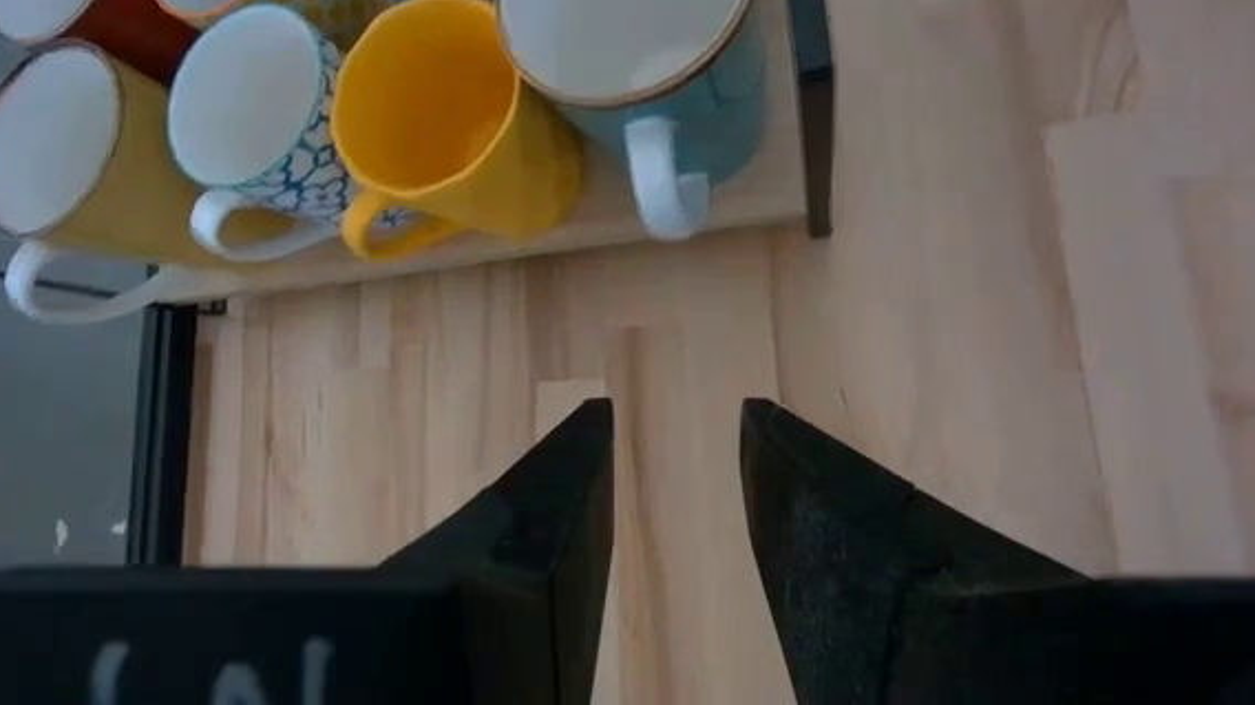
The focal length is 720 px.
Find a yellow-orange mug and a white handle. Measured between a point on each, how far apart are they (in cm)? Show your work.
Yellow-orange mug: pixel (469, 118), depth ~ 34.6 cm
White handle: pixel (670, 195), depth ~ 25.3 cm
Difference across the image ~ 10.6 cm
Depth difference = 34.6 - 25.3 = 9.3 cm
Total distance = sqrt(difference across the image**2 + depth difference**2) = sqrt(10.6**2 + 9.3**2) = 14.1 cm
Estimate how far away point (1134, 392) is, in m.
0.320
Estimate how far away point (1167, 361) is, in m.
0.318
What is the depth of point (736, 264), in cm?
38.4
